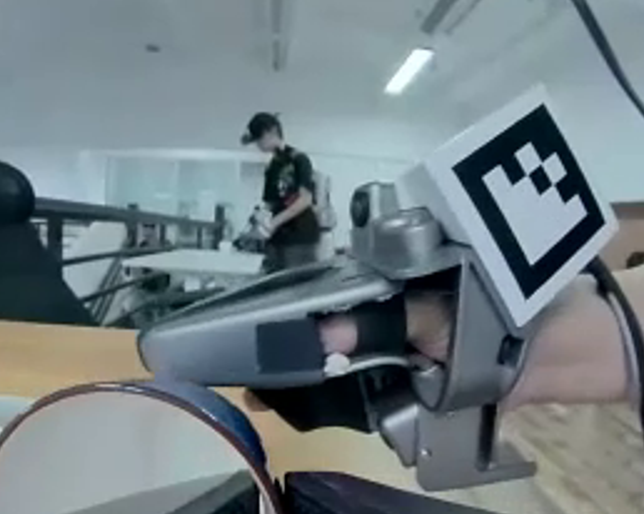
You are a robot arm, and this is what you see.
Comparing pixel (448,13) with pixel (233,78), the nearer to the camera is pixel (448,13).
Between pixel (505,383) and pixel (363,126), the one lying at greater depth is pixel (363,126).
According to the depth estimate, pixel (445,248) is 13 cm from the camera.
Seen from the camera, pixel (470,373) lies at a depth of 13 cm.
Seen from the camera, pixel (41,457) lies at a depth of 9 cm.
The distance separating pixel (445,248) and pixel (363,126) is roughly 585 cm.
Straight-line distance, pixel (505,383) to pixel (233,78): 558 cm.
